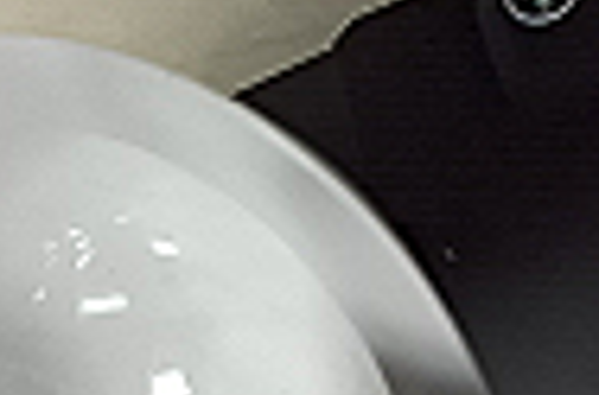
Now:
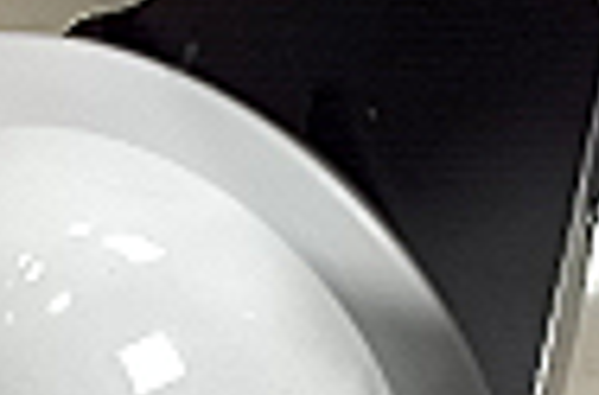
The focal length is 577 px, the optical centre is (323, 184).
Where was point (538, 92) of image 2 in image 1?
out of view
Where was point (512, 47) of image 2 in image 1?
out of view
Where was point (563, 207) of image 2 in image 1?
out of view
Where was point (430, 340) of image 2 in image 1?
moved
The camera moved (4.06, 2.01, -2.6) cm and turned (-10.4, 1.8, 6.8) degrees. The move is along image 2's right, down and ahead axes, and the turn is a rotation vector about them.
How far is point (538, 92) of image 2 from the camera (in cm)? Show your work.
In image 1: out of view, so can't triangulate
Depth ≈ 39.3 cm
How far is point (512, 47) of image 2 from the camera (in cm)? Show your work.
In image 1: out of view, so can't triangulate
Depth ≈ 40.2 cm
